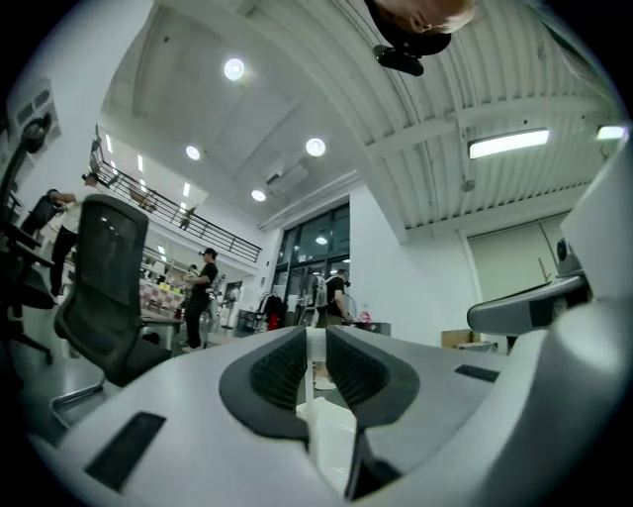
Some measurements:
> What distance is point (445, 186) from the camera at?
1662mm.
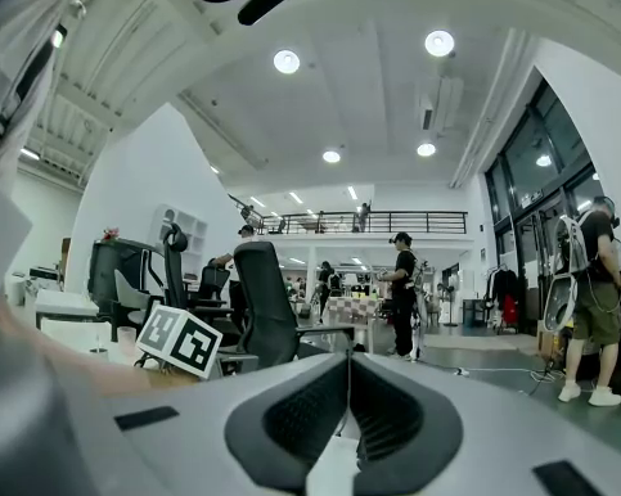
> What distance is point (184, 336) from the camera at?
214mm.
